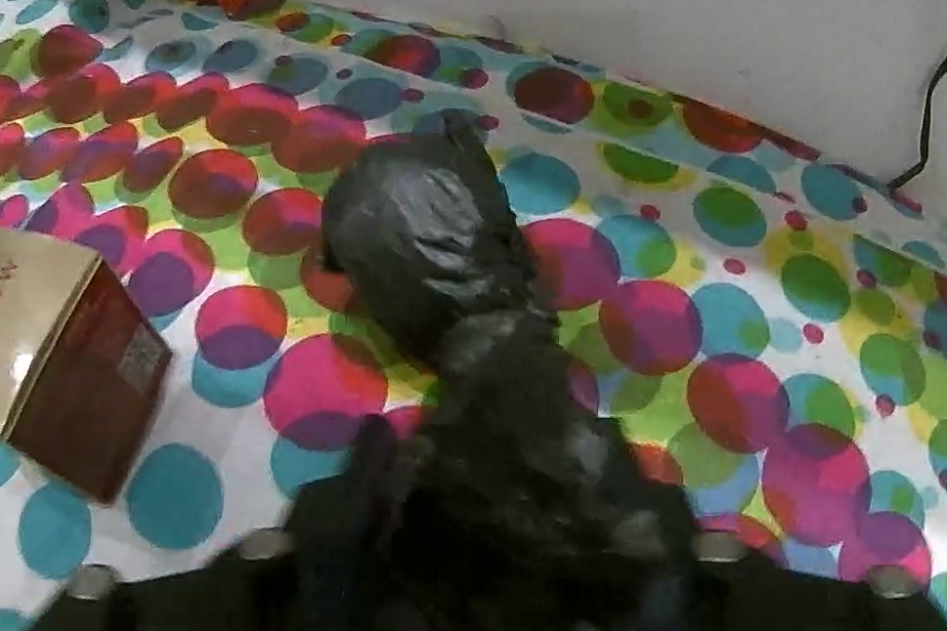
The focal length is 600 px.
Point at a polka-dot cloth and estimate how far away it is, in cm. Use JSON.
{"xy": [855, 387], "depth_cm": 13.9}
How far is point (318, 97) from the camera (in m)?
0.202
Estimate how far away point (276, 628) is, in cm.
6.7
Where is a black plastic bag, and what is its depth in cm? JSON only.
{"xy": [421, 232], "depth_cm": 11.9}
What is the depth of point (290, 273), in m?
0.155
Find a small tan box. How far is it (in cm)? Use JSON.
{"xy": [36, 347], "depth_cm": 8.9}
